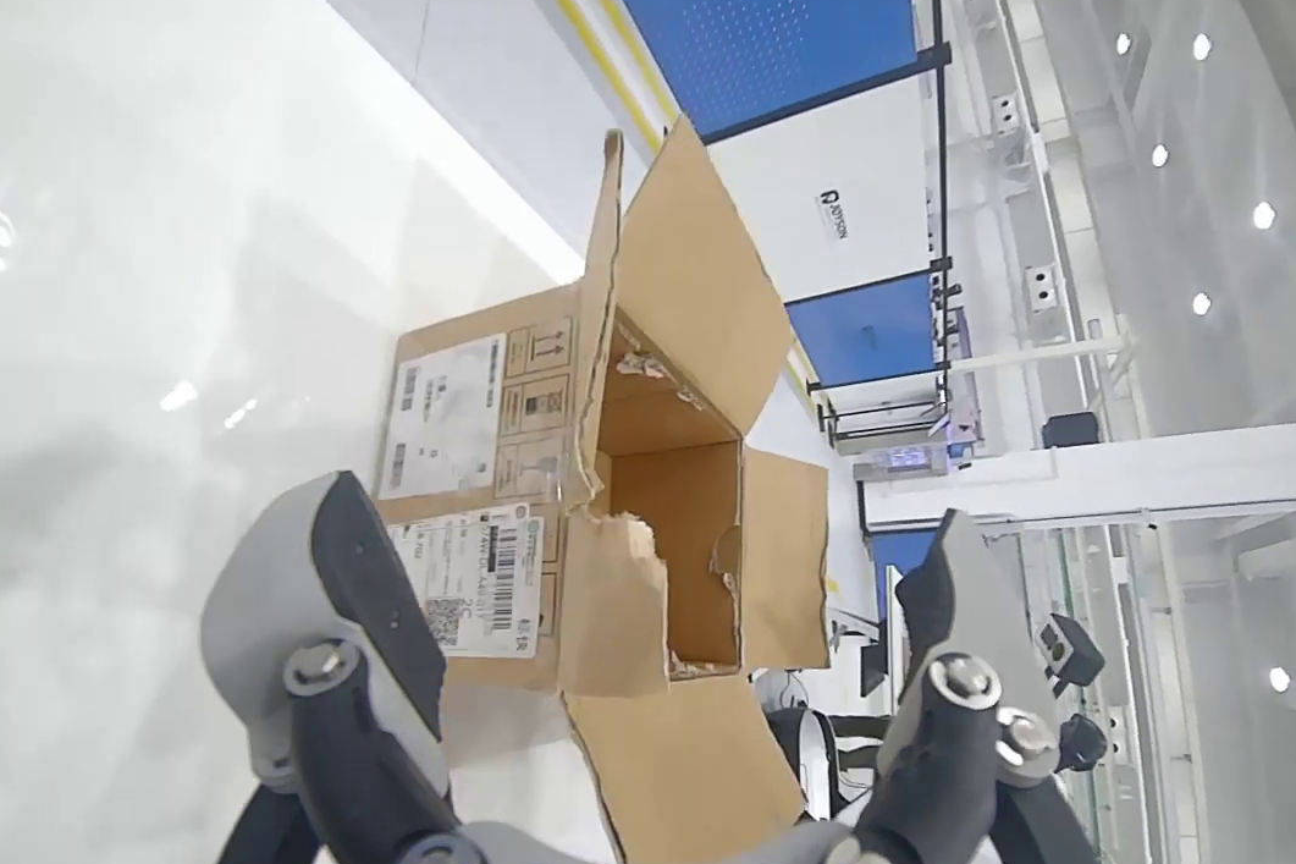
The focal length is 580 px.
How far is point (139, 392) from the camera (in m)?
0.27
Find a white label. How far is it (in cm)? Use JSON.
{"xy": [473, 568], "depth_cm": 33.2}
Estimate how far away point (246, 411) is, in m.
0.32
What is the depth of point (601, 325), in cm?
21.5
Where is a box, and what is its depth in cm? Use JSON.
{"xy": [531, 478], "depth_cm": 32.3}
